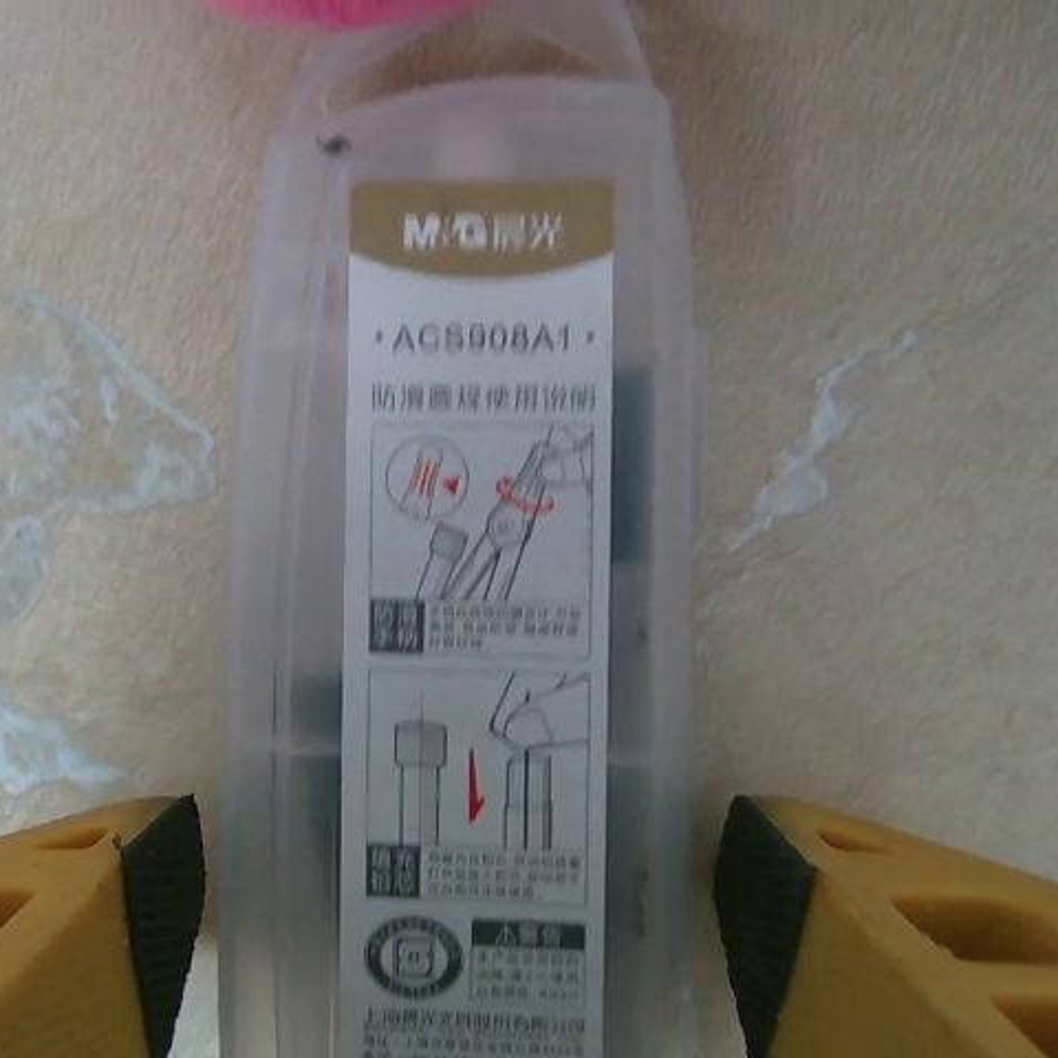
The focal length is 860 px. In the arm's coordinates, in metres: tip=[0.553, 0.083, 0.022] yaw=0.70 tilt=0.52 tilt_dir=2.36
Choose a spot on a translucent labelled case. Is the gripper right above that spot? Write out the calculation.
Translucent labelled case: at (483, 441)
Where the gripper would land: (473, 854)
Error right in the image ≈ 0.001 m
Error up in the image ≈ 0.043 m
Image right, in the arm's axes = (cos(yaw), sin(yaw)) = (cos(0.70), sin(0.70)) = (0.765, 0.644)
Image up, in the arm's axes = (-sin(yaw), cos(yaw)) = (-0.644, 0.765)
Move = error right × image right + error up × image up = 0.001 × (0.765, 0.644) + 0.043 × (-0.644, 0.765) = (-0.027, 0.034) m
Target = tip + move = (0.553, 0.083) + (-0.027, 0.034) = (0.526, 0.117) m
Length of the move = √((-0.027)² + 0.034²) = 0.043 m
Lined up (within 0.02 m)? 0.043 ≥ 0.02, so no
